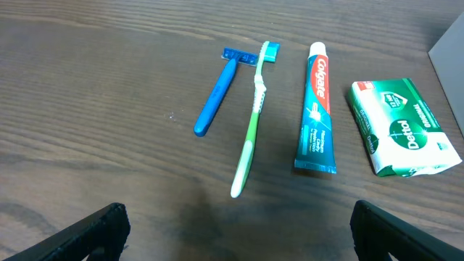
* **the blue razor at (237, 56) target offset from the gripper tips:** Right: 0.00 m, then up: 0.03 m, then forward: 0.20 m
* **fingertip plane to the toothpaste at (315, 159):** 0.09 m
* **move to the green toothbrush at (270, 49) in tool frame:** Right: 0.04 m, then up: 0.04 m, then forward: 0.21 m
